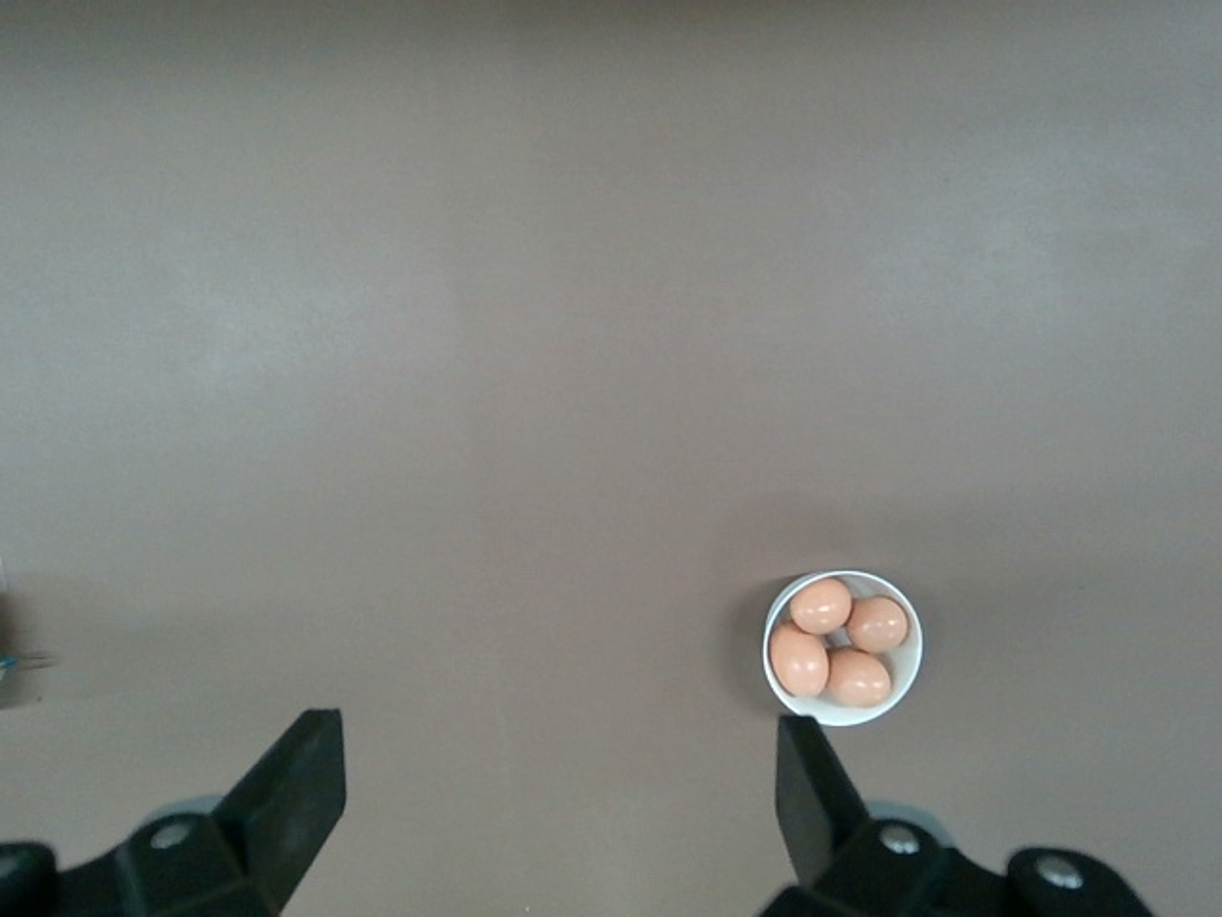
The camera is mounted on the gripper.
Determine whether the brown egg at (821, 606) is wider than 0.9 inches.

yes

I'd like to know the distance between the brown egg at (821, 606) and the bowl at (863, 583). Report lengths in inches.

1.9 inches

Camera distance of the brown egg at (821, 606)? Report lengths in inches.

21.1 inches

